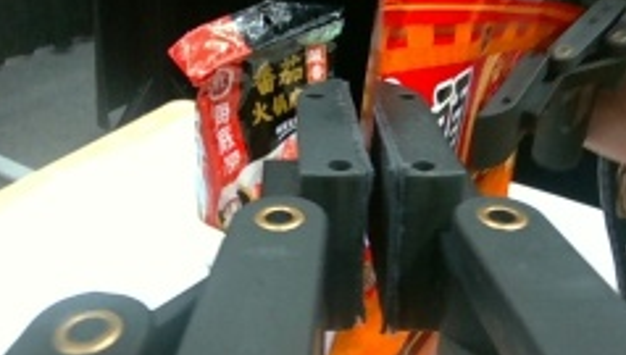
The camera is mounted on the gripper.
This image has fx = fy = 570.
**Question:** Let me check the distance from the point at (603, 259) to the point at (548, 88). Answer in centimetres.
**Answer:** 41.7

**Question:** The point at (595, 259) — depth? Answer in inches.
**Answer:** 21.3

